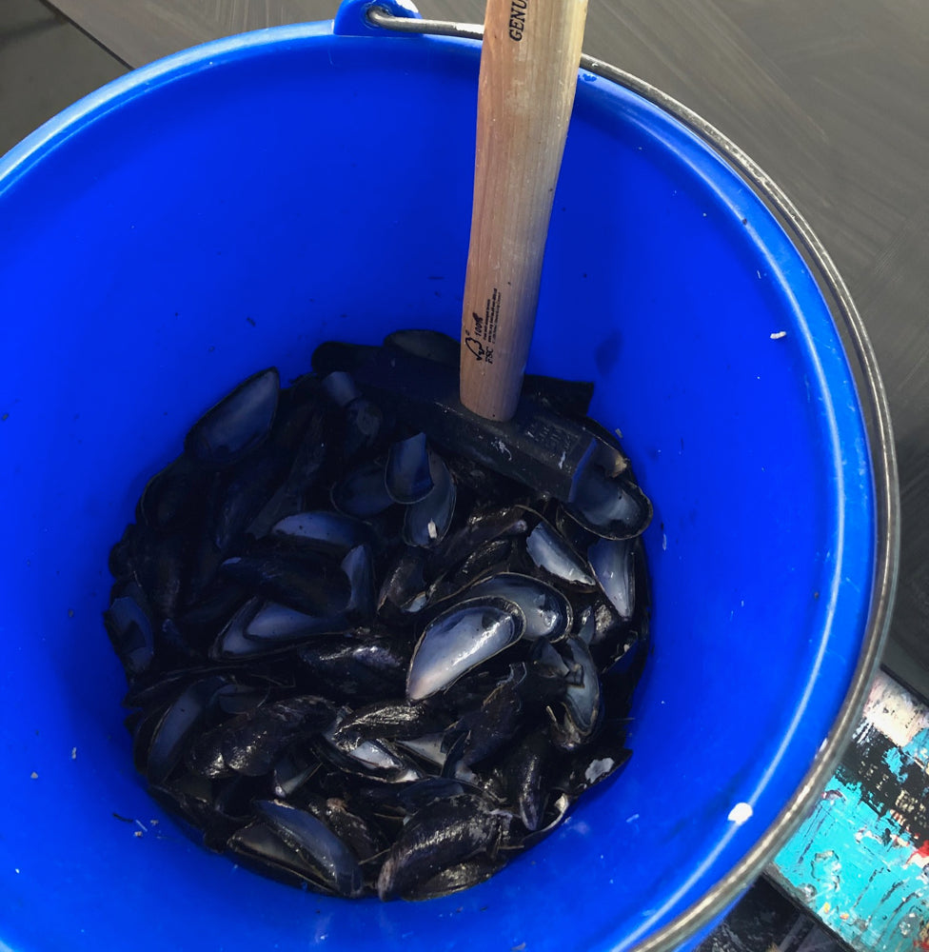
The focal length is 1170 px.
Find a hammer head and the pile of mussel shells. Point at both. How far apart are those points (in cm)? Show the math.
Hammer head: at (476, 436), depth ≈ 49.3 cm
Pile of mussel shells: at (375, 636), depth ≈ 48.6 cm
Offset across the image ≈ 9.3 cm
Depth offset = 49.3 − 48.6 = 0.7 cm
Total distance = √(offset across the image² + depth offset²) = √(9.3² + 0.7²) = 9.3 cm
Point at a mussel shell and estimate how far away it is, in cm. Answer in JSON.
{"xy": [438, 842], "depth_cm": 44.4}
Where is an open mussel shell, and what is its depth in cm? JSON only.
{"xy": [269, 630], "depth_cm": 48.7}
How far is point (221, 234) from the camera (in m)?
0.470
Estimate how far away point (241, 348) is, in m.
0.520
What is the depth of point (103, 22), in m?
0.624
